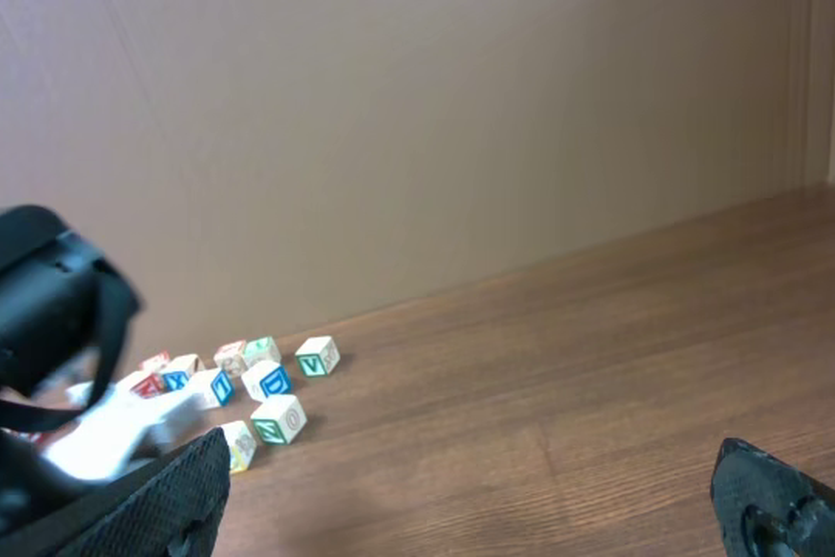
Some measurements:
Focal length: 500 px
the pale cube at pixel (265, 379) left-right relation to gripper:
left
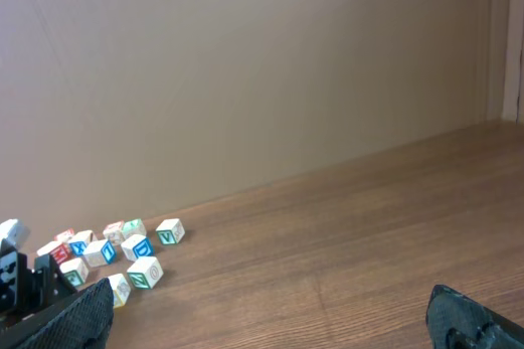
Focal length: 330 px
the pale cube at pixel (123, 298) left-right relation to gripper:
left
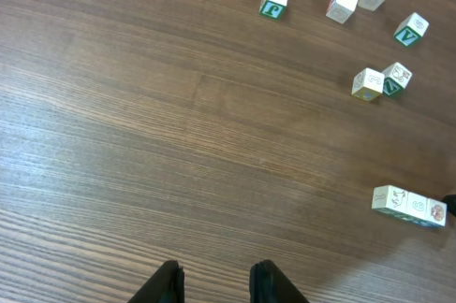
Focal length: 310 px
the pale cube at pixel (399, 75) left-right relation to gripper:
right
